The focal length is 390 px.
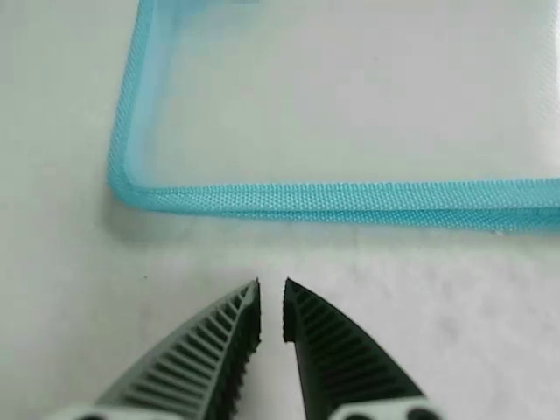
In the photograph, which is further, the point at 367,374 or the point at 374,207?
the point at 374,207

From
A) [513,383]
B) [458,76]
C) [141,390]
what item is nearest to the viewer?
[141,390]

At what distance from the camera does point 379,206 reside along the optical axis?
0.533 ft

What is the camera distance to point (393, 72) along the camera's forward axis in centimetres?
18.3

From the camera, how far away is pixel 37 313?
18.5cm

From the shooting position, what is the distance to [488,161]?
0.164 metres

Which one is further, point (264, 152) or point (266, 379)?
point (264, 152)

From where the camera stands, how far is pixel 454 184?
161 millimetres

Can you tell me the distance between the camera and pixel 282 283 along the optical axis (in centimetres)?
16.8

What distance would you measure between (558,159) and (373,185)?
0.074m

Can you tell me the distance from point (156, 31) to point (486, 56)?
16.7cm

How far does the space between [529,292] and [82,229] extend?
196 millimetres

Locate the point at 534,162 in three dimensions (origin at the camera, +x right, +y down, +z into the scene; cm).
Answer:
(10.3, -2.0, 16.1)

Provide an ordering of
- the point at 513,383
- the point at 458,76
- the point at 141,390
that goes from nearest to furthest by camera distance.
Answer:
the point at 141,390 → the point at 513,383 → the point at 458,76

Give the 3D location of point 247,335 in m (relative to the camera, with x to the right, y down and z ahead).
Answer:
(-0.010, 0.037, 0.117)

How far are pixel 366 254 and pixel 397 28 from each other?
109 mm

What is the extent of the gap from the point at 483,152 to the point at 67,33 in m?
0.230

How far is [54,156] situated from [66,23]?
0.276 ft

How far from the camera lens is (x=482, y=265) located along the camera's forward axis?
155 millimetres

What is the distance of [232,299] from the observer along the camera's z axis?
121 mm

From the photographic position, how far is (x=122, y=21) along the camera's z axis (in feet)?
0.729

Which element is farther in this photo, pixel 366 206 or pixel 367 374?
pixel 366 206

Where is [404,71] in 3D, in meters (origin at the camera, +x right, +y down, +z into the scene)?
(0.057, -0.064, 0.182)
